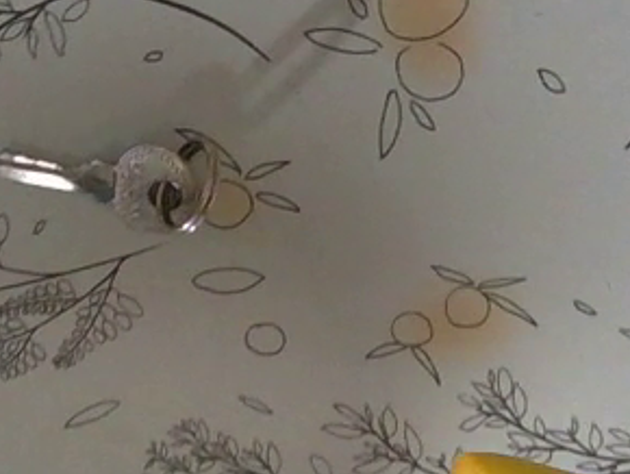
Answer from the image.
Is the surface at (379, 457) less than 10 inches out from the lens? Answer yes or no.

Yes

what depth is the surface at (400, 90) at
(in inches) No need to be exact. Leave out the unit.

5

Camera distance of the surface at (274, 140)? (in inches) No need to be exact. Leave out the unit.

5

